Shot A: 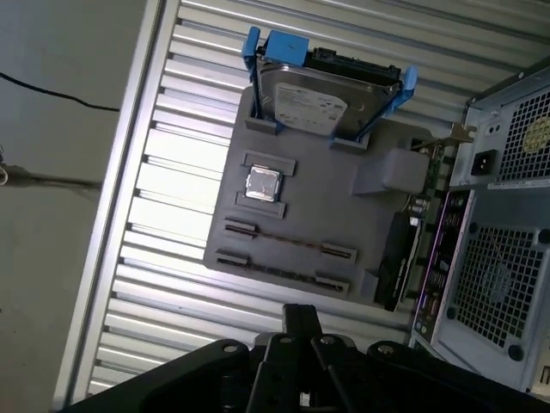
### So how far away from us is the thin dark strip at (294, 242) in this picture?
0.371 meters

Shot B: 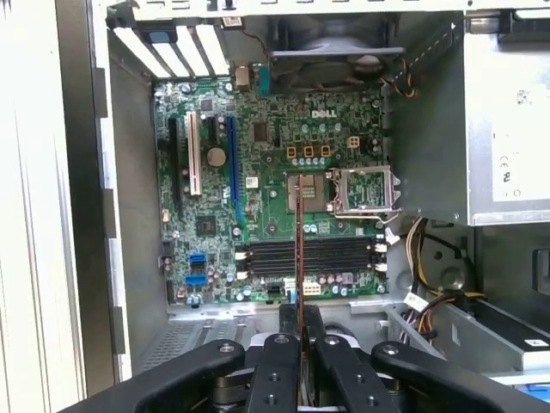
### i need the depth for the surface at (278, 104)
0.366 meters

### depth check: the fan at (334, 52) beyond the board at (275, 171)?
no

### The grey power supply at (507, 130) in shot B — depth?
0.230 meters

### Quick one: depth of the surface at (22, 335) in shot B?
0.389 meters

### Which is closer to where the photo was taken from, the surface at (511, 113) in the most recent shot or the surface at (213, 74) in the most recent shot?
the surface at (511, 113) in the most recent shot

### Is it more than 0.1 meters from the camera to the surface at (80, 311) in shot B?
yes

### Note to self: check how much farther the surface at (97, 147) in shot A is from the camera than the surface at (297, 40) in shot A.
0.936 meters

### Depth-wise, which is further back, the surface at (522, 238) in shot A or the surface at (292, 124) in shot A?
the surface at (292, 124) in shot A

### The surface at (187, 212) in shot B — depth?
0.371 meters

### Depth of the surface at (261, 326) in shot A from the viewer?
0.384 meters

